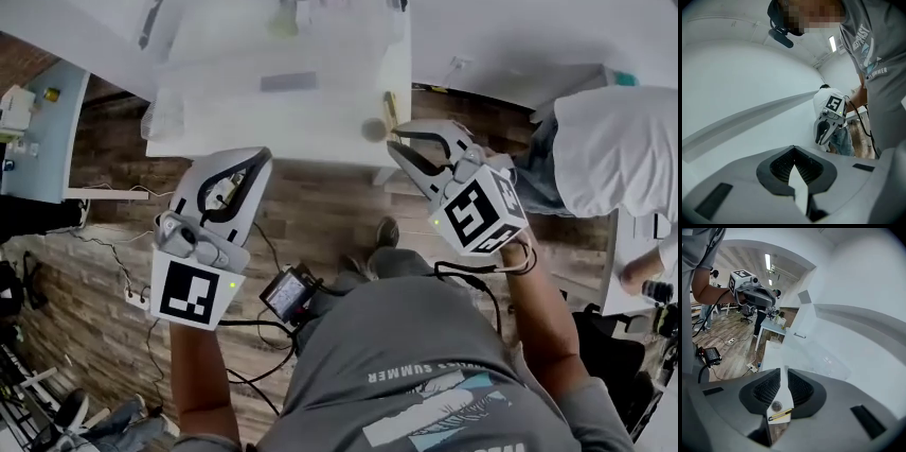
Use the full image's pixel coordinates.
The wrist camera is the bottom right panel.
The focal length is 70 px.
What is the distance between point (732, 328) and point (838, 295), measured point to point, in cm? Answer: about 279.1cm
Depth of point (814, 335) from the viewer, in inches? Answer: about 35.1in
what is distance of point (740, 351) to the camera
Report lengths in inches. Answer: about 47.9in
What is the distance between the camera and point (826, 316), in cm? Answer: about 79.5cm
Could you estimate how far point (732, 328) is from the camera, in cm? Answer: about 168.2cm
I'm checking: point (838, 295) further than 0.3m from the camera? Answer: yes
